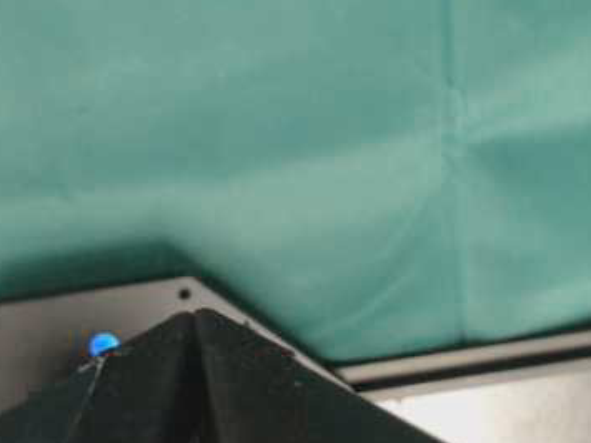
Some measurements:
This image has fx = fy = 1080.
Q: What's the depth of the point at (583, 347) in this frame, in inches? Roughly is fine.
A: 13 in.
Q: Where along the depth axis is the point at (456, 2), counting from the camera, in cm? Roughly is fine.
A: 30 cm.
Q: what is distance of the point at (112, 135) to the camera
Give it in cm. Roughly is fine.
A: 29 cm.
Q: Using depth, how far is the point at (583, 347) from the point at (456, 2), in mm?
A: 109 mm.
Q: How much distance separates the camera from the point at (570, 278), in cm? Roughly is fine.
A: 33 cm.
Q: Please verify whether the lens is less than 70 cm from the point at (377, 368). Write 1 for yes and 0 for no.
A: 1
